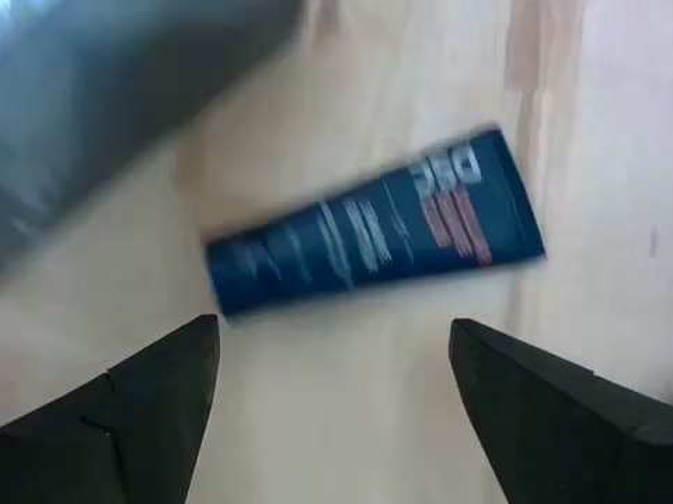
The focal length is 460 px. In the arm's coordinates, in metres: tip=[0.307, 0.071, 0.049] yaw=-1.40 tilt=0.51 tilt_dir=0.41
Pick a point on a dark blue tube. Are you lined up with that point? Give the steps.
Dark blue tube: at (375, 241)
Where the gripper would land: (342, 331)
Gap right in the image: about 0.011 m
Gap up in the image: about 0.029 m
Image right, in the arm's axes = (cos(yaw), sin(yaw)) = (cos(-1.40), sin(-1.40)) = (0.170, -0.985)
Image up, in the arm's axes = (-sin(yaw), cos(yaw)) = (0.985, 0.170)
Move = gap right * image right + gap up * image up = 0.011 * (0.170, -0.985) + 0.029 * (0.985, 0.170) = (0.030, -0.006) m
Target = tip + move = (0.307, 0.071) + (0.030, -0.006) = (0.337, 0.065) m
Length of the move = sqrt(0.030^2 + (-0.006)^2) = 0.031 m
Lined up (within 0.02 m)? 0.031 >= 0.02, so no
